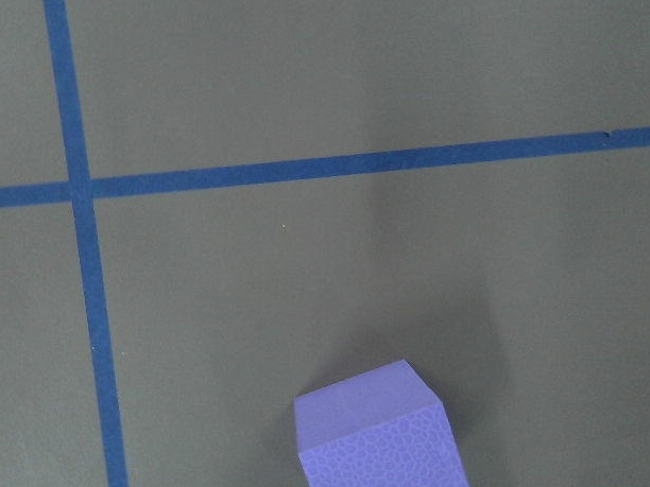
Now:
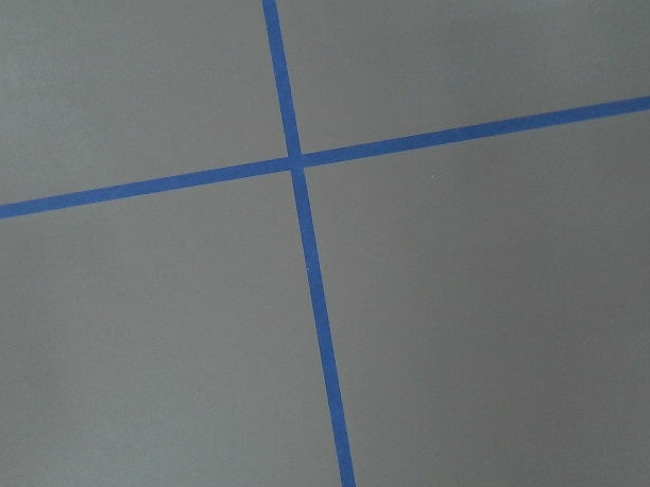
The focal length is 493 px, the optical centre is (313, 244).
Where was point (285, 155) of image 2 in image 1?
[66, 179]
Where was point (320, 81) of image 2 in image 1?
[124, 67]
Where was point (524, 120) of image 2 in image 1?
[420, 153]
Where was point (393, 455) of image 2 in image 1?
out of view
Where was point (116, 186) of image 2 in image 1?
out of view
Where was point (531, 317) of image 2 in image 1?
hidden
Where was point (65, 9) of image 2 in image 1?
out of view
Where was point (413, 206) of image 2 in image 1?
[254, 265]
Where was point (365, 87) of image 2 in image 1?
[193, 84]
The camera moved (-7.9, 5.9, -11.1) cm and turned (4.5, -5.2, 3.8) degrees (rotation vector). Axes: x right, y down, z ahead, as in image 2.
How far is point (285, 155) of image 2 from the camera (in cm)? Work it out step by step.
In image 1: (66, 179)
Lens distortion: small
Corrected for the turn = (66, 179) rotated by (-4.5, 5.2, -3.8) degrees = (119, 234)
Shift in x = 119 - 285 = -166 px
Pixels from centre = 119 - 313 = -194 px
Depth = (focal length * move right - pixels from centre * move ahead) / shift = (493 * (-7.9) - (-194) * (-11.1)) / (-166) = (-3894.7 - 2153.4) / (-166) = -6048.1 / (-166) = 36.4 cm
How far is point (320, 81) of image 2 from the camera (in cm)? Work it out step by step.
In image 1: (124, 67)
Lens distortion: small
Corrected for the turn = (124, 67) rotated by (-4.5, 5.2, -3.8) degrees = (168, 125)
Shift in x = 168 - 320 = -152 px
Pixels from centre = 168 - 313 = -145 px
Depth = (focal length * move right - pixels from centre * move ahead) / shift = (493 * (-7.9) - (-145) * (-11.1)) / (-152) = (-3894.7 - 1609.5) / (-152) = -5504.2 / (-152) = 36.2 cm
